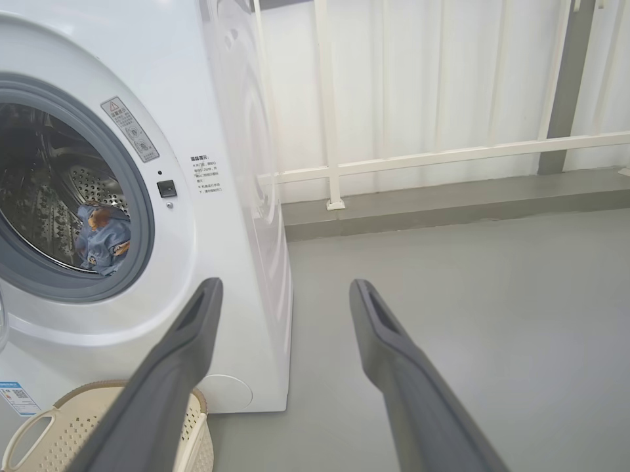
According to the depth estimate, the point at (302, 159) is 4.5 ft from the camera.
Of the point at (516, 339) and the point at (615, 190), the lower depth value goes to the point at (516, 339).
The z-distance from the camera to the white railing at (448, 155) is 4.4 ft.
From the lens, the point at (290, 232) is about 4.2 ft away.
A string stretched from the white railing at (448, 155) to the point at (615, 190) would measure 1.9 ft.
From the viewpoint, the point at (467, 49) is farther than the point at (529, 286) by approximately 1.0 ft.
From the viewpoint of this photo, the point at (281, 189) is 4.7 ft away.
